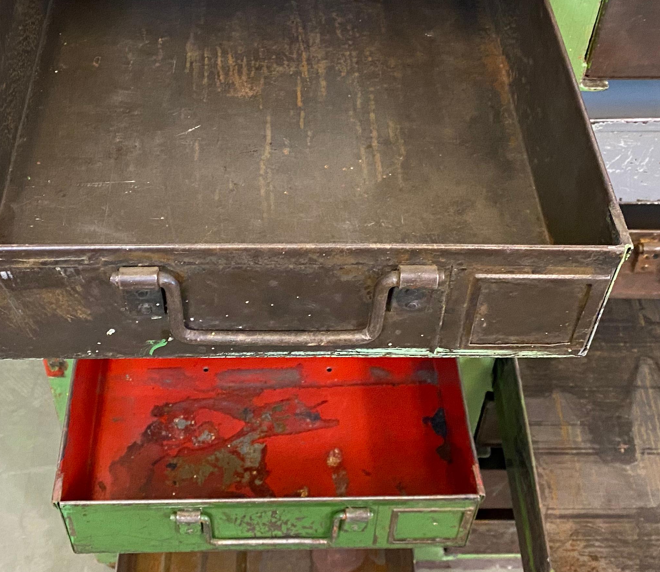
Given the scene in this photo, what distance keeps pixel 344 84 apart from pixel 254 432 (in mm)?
587

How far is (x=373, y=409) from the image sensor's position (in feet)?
4.62

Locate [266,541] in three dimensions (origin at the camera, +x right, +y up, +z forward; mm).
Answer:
(-84, -344, 1226)

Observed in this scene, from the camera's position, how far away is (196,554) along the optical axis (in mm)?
1483

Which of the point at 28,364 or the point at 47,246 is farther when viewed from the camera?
the point at 28,364

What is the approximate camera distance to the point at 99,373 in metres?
1.45

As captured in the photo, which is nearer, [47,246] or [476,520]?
[47,246]

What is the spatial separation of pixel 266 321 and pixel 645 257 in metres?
0.65

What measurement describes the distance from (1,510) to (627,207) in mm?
1252

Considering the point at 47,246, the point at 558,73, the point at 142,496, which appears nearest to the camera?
the point at 47,246

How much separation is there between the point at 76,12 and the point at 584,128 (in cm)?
69

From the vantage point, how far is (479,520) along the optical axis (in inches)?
59.7

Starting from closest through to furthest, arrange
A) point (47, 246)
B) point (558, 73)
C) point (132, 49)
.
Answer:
point (47, 246), point (558, 73), point (132, 49)

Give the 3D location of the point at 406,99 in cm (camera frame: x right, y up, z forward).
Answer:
(9, 23, 106)

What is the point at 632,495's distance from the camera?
1347 millimetres

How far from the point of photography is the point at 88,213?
3.05 feet

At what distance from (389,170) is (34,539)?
1086mm

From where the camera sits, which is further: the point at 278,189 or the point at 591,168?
the point at 278,189

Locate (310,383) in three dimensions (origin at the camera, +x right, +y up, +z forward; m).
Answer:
(-0.03, -0.16, 1.46)

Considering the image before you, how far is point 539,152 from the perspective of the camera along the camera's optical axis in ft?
3.17

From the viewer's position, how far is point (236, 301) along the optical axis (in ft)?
2.54

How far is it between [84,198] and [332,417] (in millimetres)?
613

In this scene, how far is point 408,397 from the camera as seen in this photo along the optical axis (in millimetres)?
1417
